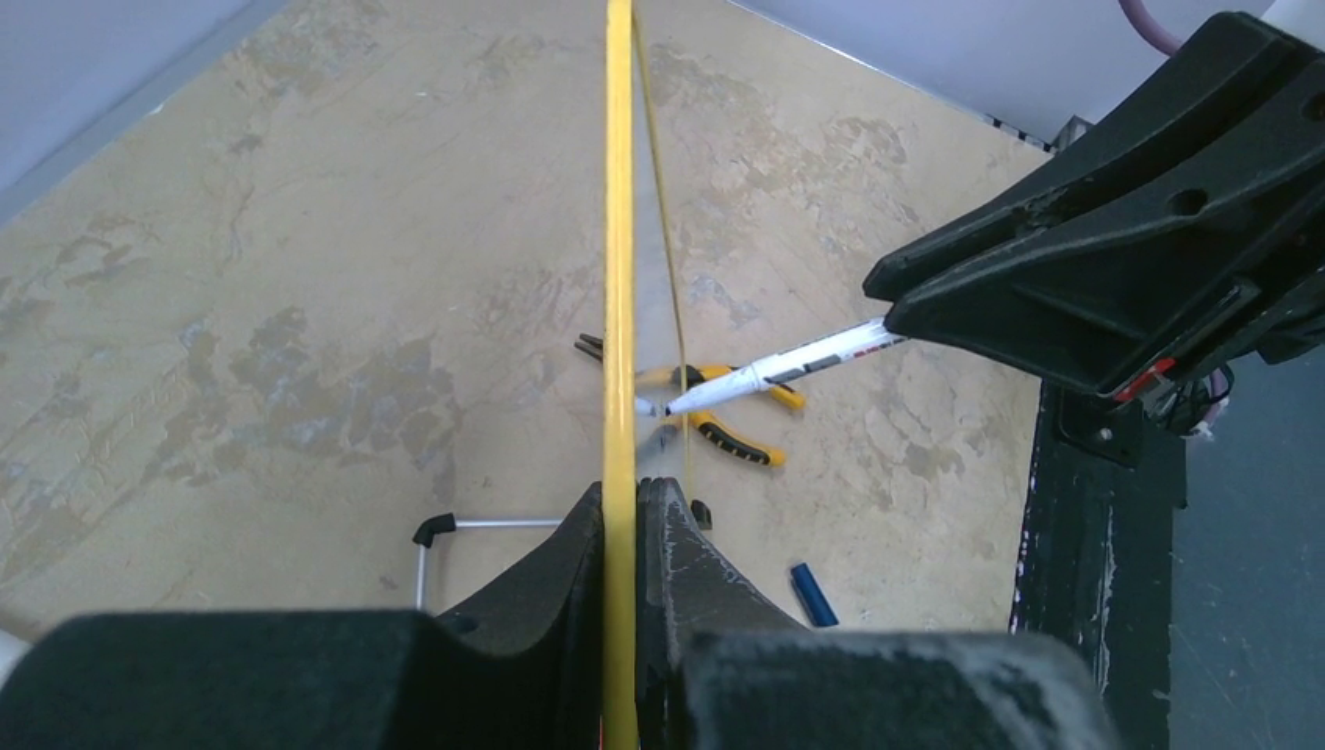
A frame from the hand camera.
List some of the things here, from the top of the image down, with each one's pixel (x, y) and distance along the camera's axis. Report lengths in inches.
- yellow black pliers: [707, 424], 17.6 in
- blue marker cap: [814, 603], 16.3 in

